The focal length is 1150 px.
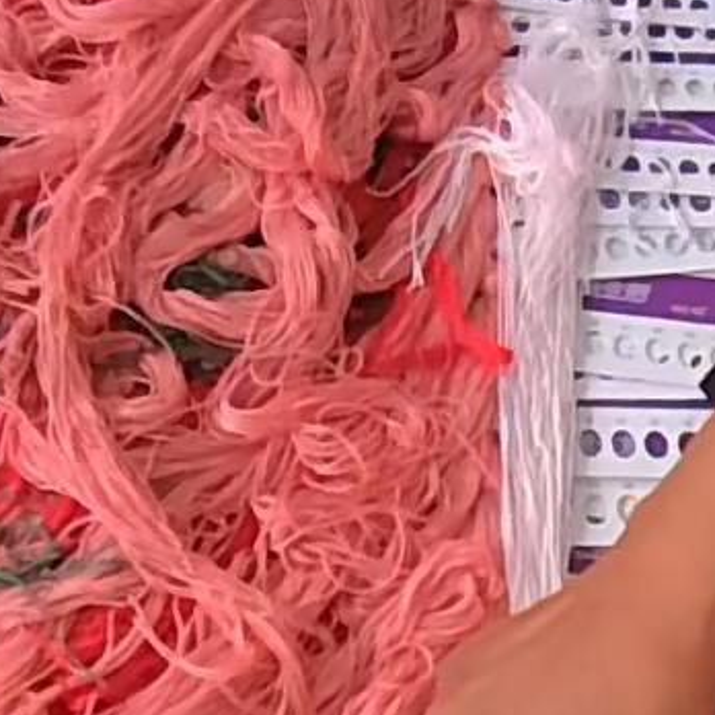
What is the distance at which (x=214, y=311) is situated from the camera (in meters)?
0.454

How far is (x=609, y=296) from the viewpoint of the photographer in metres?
0.493

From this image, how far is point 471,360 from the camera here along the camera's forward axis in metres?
0.466

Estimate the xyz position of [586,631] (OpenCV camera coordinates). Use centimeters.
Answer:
(6.7, 7.9, 33.8)

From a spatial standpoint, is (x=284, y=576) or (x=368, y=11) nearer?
(x=284, y=576)

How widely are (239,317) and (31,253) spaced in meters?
0.085

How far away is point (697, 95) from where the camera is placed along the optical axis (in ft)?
1.748

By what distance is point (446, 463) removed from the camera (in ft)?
1.468

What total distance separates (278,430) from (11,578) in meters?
0.104

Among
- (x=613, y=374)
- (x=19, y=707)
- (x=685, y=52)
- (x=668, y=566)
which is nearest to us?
(x=668, y=566)

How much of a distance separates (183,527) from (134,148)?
157 mm

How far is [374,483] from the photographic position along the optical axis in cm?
43.4

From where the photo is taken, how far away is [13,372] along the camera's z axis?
0.430 metres

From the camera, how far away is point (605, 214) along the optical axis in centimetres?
50.8

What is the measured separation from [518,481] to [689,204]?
159mm

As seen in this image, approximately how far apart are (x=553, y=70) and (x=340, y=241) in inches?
6.02

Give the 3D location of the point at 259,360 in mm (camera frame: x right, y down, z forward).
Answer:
(-37, 1, 448)

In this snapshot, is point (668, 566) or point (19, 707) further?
point (19, 707)

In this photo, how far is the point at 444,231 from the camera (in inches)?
19.75

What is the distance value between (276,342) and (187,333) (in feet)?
0.113

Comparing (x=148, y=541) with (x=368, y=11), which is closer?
(x=148, y=541)

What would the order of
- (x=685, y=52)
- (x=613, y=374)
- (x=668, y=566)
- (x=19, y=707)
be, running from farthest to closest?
(x=685, y=52) > (x=613, y=374) > (x=19, y=707) > (x=668, y=566)

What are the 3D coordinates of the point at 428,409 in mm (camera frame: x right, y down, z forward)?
(28, 20, 451)
